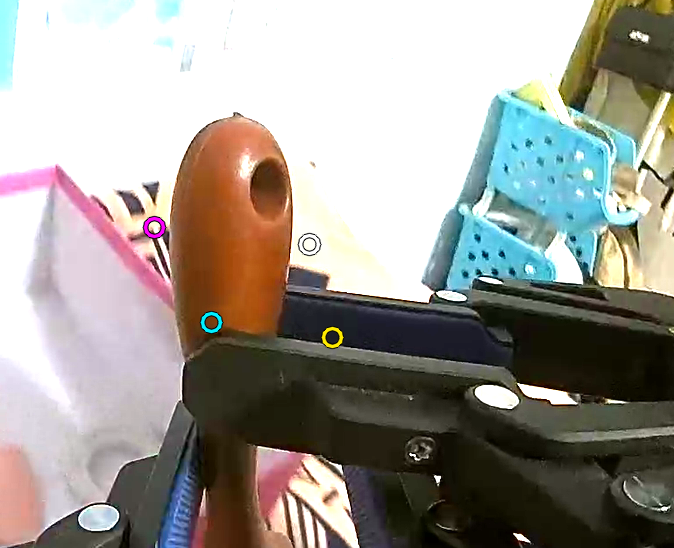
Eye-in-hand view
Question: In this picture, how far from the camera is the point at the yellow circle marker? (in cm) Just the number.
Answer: 11.3

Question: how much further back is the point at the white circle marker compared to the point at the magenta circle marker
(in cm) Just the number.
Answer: 9.9

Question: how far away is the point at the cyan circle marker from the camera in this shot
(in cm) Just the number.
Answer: 9.1

